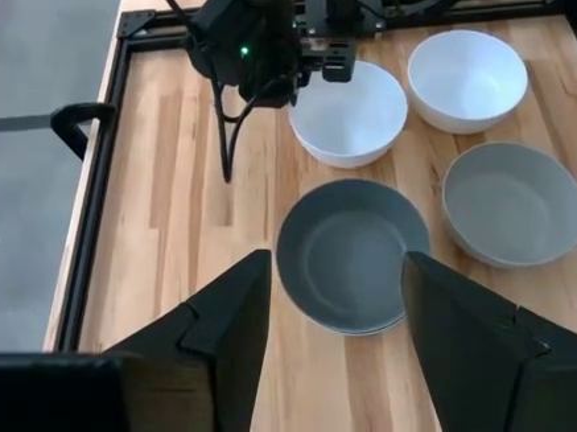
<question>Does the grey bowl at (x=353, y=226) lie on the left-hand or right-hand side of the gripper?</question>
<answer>Confirmed: right.</answer>
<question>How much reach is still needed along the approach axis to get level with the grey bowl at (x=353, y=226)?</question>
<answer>Still 0.364 m.</answer>
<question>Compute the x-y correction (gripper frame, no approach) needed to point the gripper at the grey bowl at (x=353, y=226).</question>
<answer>It's 0.045 m right and 0.148 m down in the gripper's frame.</answer>
